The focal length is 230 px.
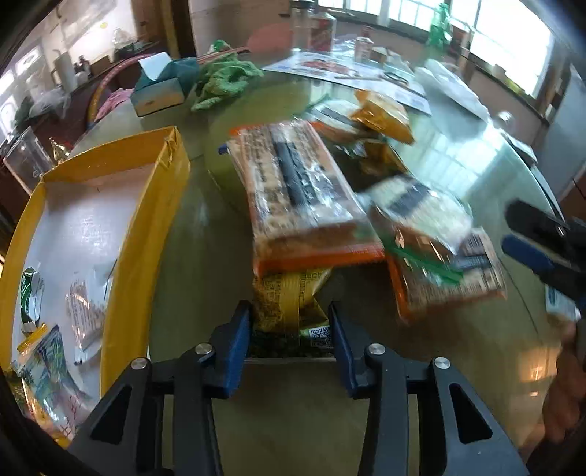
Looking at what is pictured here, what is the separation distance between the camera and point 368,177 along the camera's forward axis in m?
0.176

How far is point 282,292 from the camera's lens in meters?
0.101

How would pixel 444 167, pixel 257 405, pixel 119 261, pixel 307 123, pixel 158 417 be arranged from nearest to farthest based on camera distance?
pixel 158 417 < pixel 119 261 < pixel 257 405 < pixel 307 123 < pixel 444 167

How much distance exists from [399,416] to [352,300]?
9.7cm

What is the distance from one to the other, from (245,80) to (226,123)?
0.112 m

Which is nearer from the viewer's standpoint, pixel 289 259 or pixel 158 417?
pixel 158 417

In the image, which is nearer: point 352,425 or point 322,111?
point 352,425

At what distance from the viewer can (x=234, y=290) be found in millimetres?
138

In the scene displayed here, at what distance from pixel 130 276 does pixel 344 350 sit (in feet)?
0.342

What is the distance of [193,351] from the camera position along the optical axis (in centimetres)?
7.2

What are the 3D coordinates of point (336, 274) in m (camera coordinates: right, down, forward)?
(0.030, 0.017, 0.146)

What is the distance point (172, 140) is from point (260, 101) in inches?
7.04

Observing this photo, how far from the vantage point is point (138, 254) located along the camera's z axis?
9.9 centimetres

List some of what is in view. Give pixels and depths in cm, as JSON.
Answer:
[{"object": "tissue box", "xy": [158, 92], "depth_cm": 21.7}, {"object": "green cloth", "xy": [223, 81], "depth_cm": 23.3}, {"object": "yellow-green snack packet", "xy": [289, 297], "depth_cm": 10.2}, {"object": "long orange cracker pack", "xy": [293, 190], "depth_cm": 10.6}, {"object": "yellow tray", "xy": [147, 227], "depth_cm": 10.7}]

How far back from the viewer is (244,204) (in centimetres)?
17.0

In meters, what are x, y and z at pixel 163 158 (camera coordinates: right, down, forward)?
(-0.080, -0.057, 0.119)

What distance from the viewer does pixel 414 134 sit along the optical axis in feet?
0.758

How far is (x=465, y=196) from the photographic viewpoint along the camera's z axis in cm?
18.2
